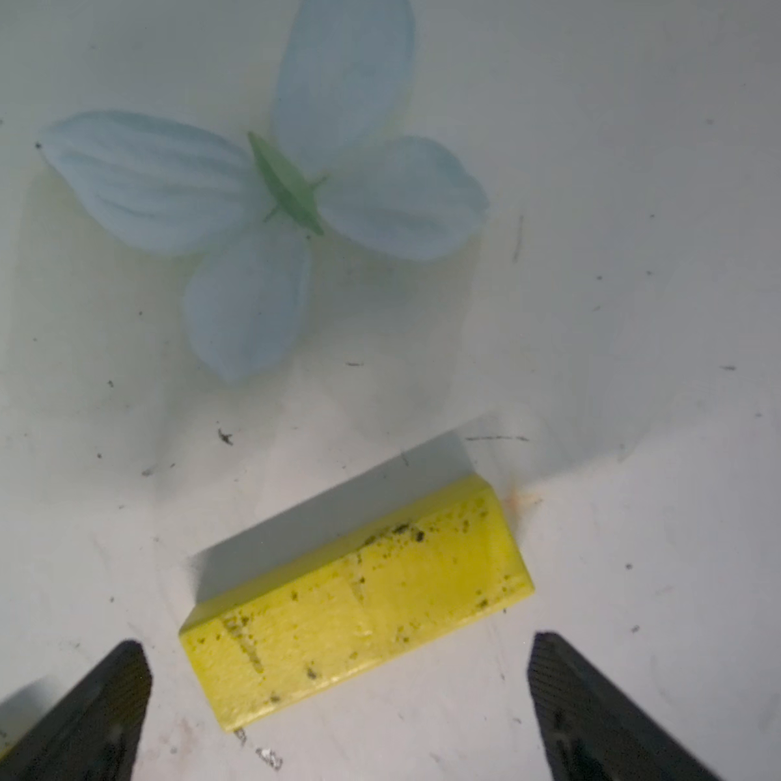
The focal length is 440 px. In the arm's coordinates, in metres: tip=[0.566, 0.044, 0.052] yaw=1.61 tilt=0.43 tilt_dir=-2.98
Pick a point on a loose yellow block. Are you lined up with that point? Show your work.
Loose yellow block: pixel (357, 605)
Spot straight below the gripper: (334, 605)
Gap right in the picture ~ 0.006 m
Gap up in the picture ~ 0.001 m
Picture right, in the arm's axes = (cos(yaw), sin(yaw)) = (cos(1.61), sin(1.61)) = (-0.039, 0.999)
Picture up, in the arm's axes = (-sin(yaw), cos(yaw)) = (-0.999, -0.039)
Move = gap right * picture right + gap up * picture up = 0.006 * (-0.039, 0.999) + 0.001 * (-0.999, -0.039) = (-0.001, 0.006) m
New position = tip + move = (0.566, 0.044) + (-0.001, 0.006) = (0.565, 0.050) m
Length of the move = sqrt((-0.001)**2 + 0.006**2) = 0.006 m
Lined up (within 0.02 m)? 0.006 < 0.02, so yes
